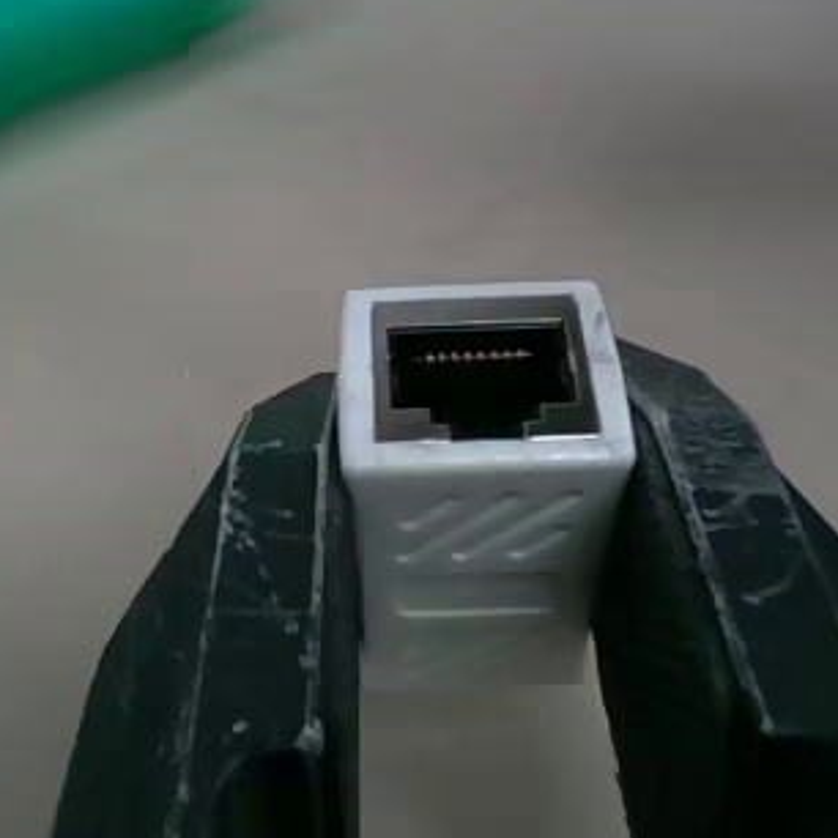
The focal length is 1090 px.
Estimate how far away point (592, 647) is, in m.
0.09
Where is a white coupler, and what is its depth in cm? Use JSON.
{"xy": [480, 442], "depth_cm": 7.7}
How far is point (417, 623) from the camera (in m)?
0.09
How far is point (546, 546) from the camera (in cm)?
8.0
